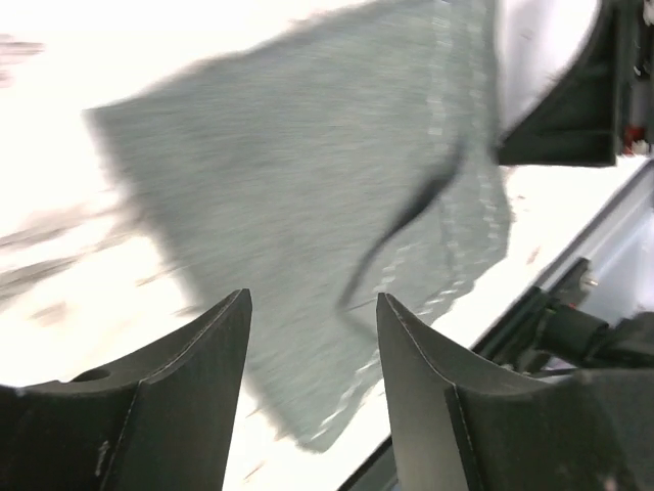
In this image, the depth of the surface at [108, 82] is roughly 169 mm.
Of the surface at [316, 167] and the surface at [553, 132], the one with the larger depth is the surface at [553, 132].
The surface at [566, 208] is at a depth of 445 mm.
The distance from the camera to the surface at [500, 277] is 407 mm.
